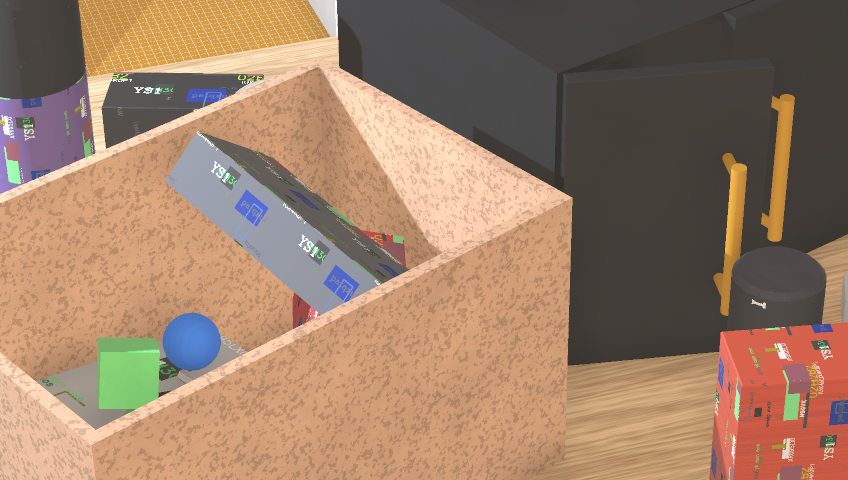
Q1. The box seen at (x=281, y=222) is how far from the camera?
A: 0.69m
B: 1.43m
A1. B

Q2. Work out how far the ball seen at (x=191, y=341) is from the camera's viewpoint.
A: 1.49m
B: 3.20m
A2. A

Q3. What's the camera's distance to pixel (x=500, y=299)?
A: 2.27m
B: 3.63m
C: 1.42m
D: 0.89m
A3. C

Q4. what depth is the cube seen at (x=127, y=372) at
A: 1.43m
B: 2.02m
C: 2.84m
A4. A

